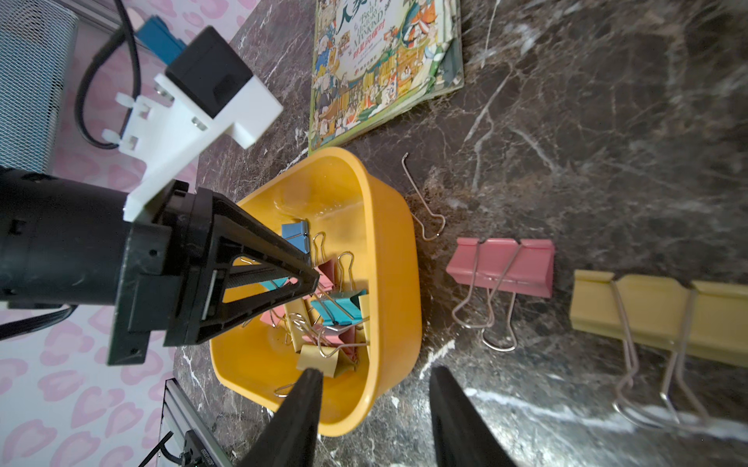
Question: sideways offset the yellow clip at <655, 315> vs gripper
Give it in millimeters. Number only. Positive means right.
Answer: 110

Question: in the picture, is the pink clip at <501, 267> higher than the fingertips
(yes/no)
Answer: yes

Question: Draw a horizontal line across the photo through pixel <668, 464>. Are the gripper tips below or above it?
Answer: above

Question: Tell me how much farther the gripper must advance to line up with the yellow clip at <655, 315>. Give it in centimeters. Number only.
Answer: 1.6

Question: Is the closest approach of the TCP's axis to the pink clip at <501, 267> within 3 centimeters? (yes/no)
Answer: no

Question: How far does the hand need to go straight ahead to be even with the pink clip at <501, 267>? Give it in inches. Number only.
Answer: 2.2

